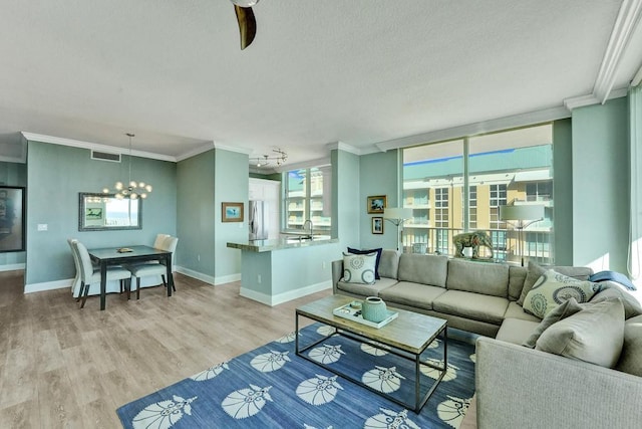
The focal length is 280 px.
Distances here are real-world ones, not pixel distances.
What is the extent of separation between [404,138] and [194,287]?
15.6 ft

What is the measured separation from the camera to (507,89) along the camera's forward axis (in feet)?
10.2

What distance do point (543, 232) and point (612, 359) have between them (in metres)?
3.40

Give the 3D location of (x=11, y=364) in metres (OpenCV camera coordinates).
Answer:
(-2.78, 1.34, 2.48)

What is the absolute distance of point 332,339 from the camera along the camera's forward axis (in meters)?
3.01

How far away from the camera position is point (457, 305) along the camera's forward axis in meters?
2.82

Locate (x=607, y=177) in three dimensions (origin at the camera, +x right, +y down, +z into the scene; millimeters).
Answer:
(3344, -433, 3229)

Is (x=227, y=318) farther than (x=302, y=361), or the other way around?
(x=227, y=318)

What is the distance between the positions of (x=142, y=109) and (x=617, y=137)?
18.8 ft

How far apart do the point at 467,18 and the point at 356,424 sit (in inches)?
113

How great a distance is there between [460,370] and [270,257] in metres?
2.73

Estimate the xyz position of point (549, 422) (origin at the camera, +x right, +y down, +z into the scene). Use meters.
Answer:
(1.01, 0.92, 1.23)

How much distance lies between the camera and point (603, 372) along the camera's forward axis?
3.80 ft

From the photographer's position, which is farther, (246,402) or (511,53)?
(511,53)

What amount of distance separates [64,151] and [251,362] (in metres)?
5.46

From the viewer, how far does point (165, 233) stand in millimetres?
6414

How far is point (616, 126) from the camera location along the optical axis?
3199 mm

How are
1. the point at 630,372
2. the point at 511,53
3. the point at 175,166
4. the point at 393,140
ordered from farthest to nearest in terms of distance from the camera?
the point at 175,166 > the point at 393,140 > the point at 511,53 > the point at 630,372

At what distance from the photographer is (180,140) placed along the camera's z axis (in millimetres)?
5121

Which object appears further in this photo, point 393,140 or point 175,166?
point 175,166

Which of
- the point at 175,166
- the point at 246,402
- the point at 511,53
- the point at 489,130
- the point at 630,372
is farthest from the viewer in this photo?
the point at 175,166

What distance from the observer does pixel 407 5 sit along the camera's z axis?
72.2 inches

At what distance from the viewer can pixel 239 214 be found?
580 centimetres
